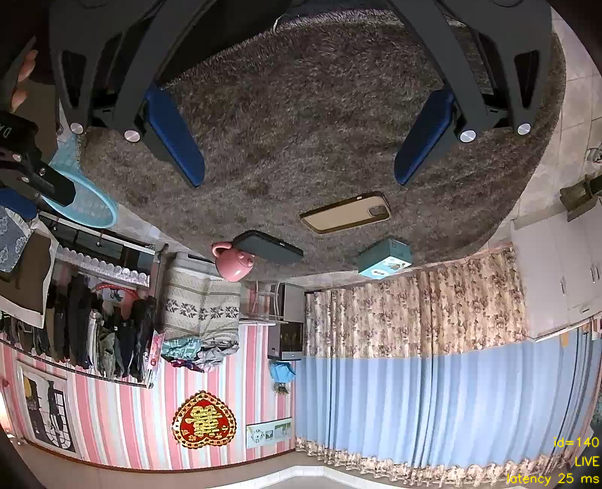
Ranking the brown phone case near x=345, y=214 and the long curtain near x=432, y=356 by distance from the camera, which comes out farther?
The long curtain.
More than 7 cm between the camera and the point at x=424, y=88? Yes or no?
Yes.
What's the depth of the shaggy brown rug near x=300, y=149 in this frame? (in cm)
About 25.6 cm.
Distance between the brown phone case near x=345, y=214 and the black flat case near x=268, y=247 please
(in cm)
About 19.2 cm.
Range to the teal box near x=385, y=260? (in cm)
About 46.2 cm.
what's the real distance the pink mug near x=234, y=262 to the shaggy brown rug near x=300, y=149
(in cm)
About 32.6 cm.
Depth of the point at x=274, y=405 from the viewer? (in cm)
About 273.9 cm.
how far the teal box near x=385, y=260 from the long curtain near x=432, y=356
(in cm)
About 215.4 cm.
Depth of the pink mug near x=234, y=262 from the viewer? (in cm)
About 50.7 cm.
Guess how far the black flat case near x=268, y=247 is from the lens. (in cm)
About 50.5 cm.
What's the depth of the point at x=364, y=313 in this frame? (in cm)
About 271.3 cm.
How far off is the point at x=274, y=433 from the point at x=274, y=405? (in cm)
About 48.7 cm.
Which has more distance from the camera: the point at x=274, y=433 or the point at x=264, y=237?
The point at x=274, y=433.
